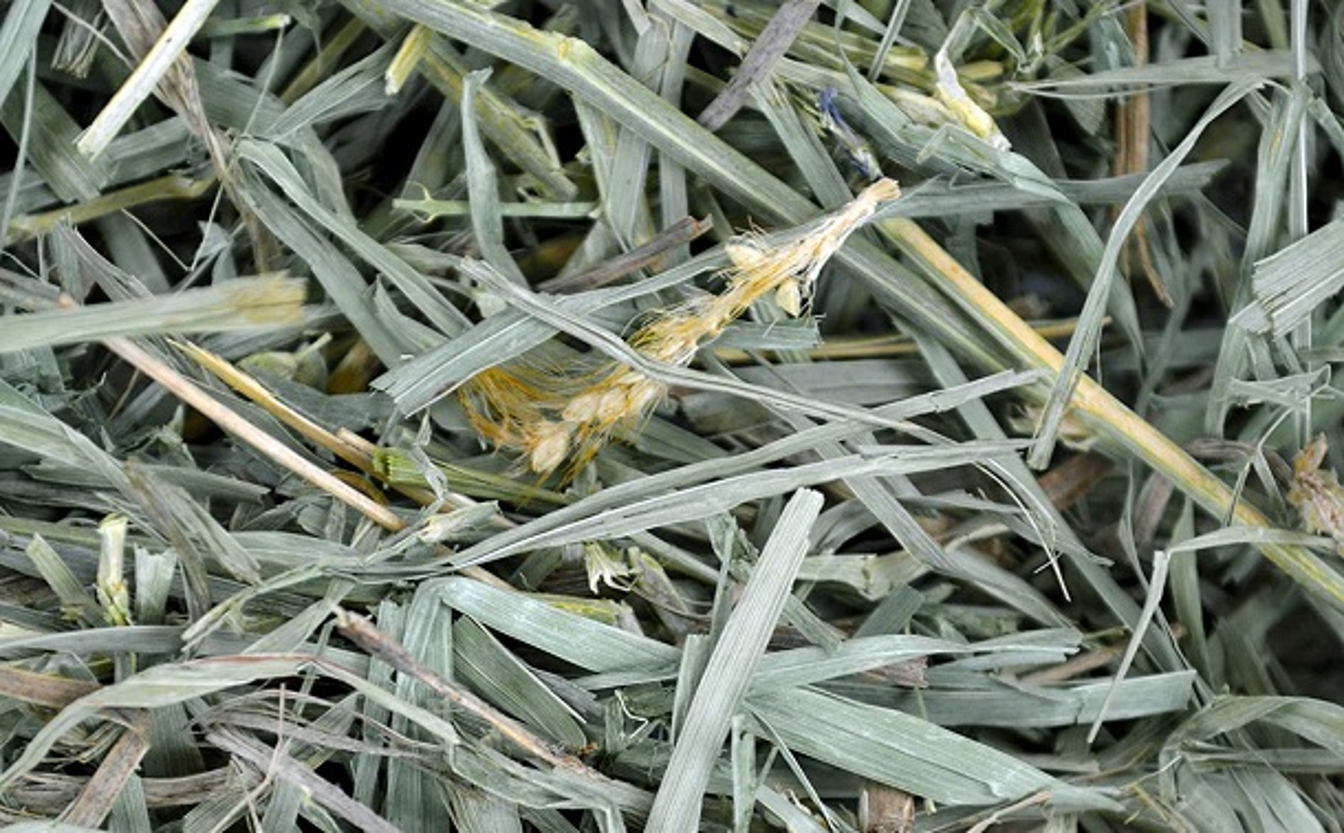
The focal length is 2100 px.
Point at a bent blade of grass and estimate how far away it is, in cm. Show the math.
Pixel: (717, 496)
Opposite edges: (452, 558), (1016, 444)
Size in the image = √((1016 - 452)² + (558 - 444)²) = 575 px
Actual size ≈ 6.1 cm
Depth = focal length × actual size / size in the image = 2100 × 6.1 / 575 = 22.3 cm
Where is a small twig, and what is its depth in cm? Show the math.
Pixel: (252, 433)
Opposite edges: (106, 340), (402, 527)
Size in the image = √((402 - 106)² + (527 - 340)²) = 350 px
Actual size ≈ 3.7 cm
Depth = focal length × actual size / size in the image = 2100 × 3.7 / 350 = 22.2 cm
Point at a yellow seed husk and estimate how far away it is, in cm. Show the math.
Pixel: (666, 338)
Opposite edges: (494, 444), (900, 192)
Size in the image = √((900 - 494)² + (444 - 192)²) = 478 px
Actual size ≈ 5.1 cm
Depth = focal length × actual size / size in the image = 2100 × 5.1 / 478 = 22.4 cm
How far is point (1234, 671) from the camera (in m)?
0.249
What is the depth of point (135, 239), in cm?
24.3
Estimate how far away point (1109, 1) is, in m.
0.242
